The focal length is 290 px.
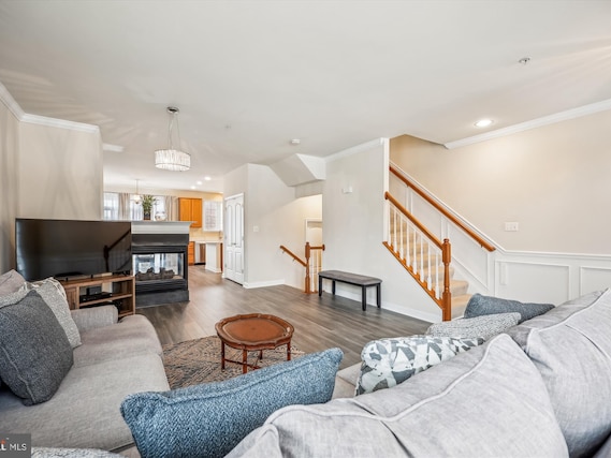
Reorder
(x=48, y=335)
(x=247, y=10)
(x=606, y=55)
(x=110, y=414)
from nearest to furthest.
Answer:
(x=110, y=414), (x=48, y=335), (x=247, y=10), (x=606, y=55)

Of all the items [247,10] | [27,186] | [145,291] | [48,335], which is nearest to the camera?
[48,335]

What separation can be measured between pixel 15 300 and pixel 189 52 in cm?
193

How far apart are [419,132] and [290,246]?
11.3ft

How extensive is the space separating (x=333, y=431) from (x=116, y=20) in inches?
97.6

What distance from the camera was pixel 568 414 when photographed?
2.44 feet

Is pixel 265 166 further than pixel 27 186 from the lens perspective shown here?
Yes

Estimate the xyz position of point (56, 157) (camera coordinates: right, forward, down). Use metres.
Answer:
(-3.06, 3.48, -0.88)

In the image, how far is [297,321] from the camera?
144 inches

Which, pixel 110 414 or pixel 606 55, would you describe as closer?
pixel 110 414

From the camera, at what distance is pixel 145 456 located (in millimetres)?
492

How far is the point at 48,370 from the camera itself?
4.01 feet

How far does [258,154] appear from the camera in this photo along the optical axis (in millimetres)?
5127

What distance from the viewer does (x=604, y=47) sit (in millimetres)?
2195

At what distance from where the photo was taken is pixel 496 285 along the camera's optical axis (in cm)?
385

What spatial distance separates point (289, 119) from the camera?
353 centimetres

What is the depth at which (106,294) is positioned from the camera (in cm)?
354

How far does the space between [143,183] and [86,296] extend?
5.73 m

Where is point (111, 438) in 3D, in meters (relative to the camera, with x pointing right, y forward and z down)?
(-0.71, 1.04, 0.77)

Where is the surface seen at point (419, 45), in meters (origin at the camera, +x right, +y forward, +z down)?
(0.83, 2.12, -1.34)

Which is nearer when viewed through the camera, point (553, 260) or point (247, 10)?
point (247, 10)

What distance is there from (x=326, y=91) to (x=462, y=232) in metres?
2.89

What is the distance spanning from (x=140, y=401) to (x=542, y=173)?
4.55 metres
